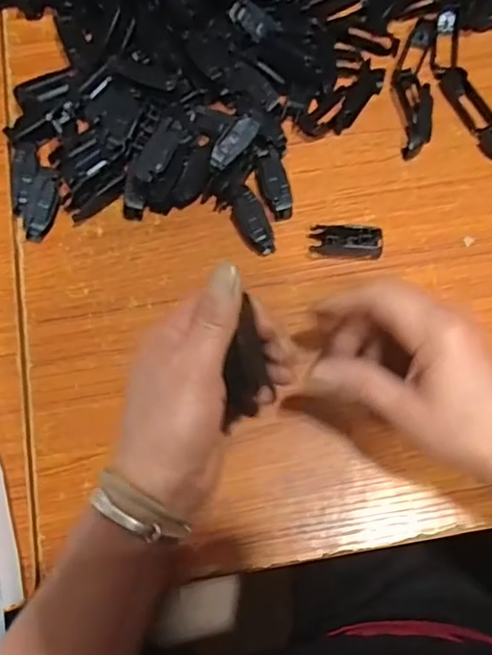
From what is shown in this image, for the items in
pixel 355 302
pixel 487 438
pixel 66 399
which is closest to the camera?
pixel 487 438

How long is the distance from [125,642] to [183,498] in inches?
3.00

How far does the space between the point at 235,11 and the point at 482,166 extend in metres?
0.20

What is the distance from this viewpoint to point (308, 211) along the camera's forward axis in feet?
1.36

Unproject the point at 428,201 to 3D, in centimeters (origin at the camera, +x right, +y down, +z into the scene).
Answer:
(13.0, -8.8, 41.4)

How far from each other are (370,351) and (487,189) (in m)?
0.17

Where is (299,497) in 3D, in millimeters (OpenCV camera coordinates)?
(33, 105, 341)

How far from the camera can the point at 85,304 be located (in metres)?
0.40

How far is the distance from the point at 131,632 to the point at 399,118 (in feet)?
1.26

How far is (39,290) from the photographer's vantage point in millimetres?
401

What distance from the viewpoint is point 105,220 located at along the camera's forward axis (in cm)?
41.8

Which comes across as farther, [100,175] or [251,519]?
[100,175]

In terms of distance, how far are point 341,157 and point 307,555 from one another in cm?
28.0

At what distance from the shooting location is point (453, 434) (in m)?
0.28

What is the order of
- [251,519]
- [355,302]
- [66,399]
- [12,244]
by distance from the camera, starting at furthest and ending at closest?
1. [12,244]
2. [66,399]
3. [251,519]
4. [355,302]

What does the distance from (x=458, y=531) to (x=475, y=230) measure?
206 millimetres

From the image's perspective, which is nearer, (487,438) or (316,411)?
(487,438)

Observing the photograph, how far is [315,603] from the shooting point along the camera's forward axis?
1.427 feet

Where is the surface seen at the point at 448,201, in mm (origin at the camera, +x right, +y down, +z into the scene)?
(144, -88, 411)

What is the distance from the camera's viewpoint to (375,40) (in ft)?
1.49

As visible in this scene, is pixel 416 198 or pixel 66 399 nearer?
pixel 66 399

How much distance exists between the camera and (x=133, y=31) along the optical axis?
0.44m

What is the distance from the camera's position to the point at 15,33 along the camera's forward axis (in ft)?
1.57
